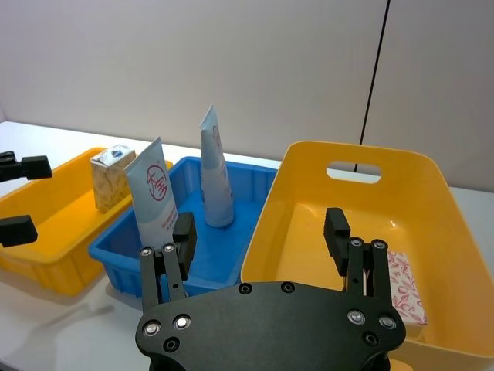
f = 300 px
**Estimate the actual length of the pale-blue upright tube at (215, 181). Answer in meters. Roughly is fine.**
Around 0.16 m, longest side.

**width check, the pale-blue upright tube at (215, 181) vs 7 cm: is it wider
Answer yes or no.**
no

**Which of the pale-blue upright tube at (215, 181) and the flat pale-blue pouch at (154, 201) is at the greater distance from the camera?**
The pale-blue upright tube lies farther out.

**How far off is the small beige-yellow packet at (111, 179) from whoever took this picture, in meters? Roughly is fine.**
Close to 0.42 m.

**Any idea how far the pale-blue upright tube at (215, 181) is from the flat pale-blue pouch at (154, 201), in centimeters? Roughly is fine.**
They're about 11 cm apart.

